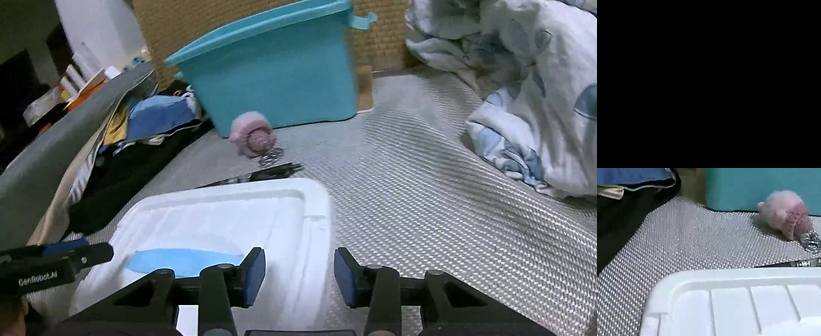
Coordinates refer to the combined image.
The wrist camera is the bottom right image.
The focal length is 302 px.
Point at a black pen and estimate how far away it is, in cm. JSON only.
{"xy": [810, 262], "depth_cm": 28.9}
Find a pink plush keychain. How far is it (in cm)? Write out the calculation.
Location: (786, 216)
Opposite edges: (769, 194), (801, 234)
Span in the image = sqrt((801 - 769)**2 + (234 - 194)**2) = 51 px
True span ~ 5.8 cm
Depth = focal length * true span / span in the image = 302 * 5.8 / 51 = 34.3 cm
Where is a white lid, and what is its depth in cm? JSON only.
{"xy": [786, 307], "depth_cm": 23.1}
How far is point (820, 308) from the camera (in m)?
0.230
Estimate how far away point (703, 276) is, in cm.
24.9
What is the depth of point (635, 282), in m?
0.269
